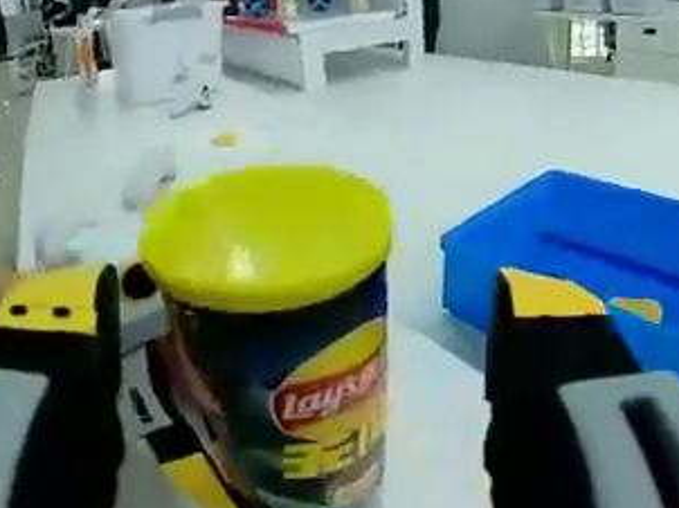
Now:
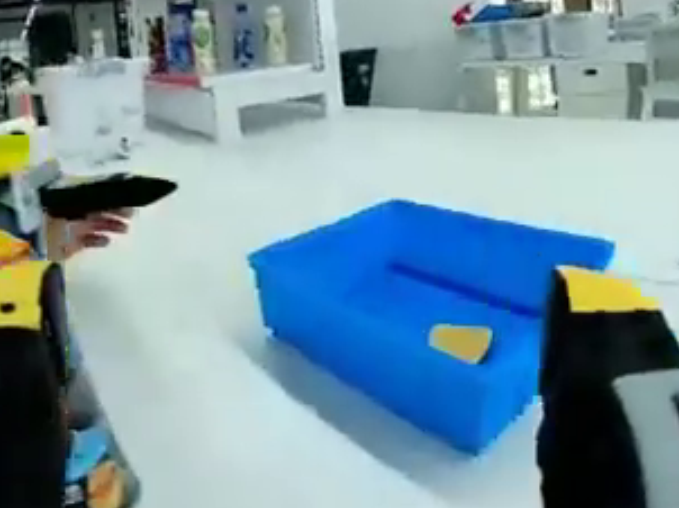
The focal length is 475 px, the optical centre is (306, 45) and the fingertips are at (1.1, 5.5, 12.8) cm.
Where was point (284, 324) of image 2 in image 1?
[461, 303]
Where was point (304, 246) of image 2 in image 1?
[487, 222]
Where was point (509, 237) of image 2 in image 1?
[670, 212]
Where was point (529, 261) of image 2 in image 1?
out of view
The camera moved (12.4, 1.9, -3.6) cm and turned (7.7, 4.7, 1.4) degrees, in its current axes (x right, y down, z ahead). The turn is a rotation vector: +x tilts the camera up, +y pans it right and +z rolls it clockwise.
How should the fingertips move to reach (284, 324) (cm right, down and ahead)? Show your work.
In image 1: (461, 303)
Lens distortion: too large to triangulate
Estimated depth ≈ 31.4 cm
Right of the camera ≈ -1.7 cm
Down from the camera ≈ 21.1 cm
From the fingertips = (right, down, depth) − fingertips = (-1.7, 21.1, 31.4) − (1.1, 5.5, 12.8) = (-2.8, 15.6, 18.6) cm
Would the fingertips close on that exact spot? no
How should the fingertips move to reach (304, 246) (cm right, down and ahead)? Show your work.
In image 1: (487, 222)
Lens distortion: too large to triangulate
Estimated depth ≈ 36.7 cm
Right of the camera ≈ -0.1 cm
Down from the camera ≈ 16.5 cm
From the fingertips = (right, down, depth) − fingertips = (-0.1, 16.5, 36.7) − (1.1, 5.5, 12.8) = (-1.2, 11.0, 23.9) cm
Would the fingertips close on that exact spot? no
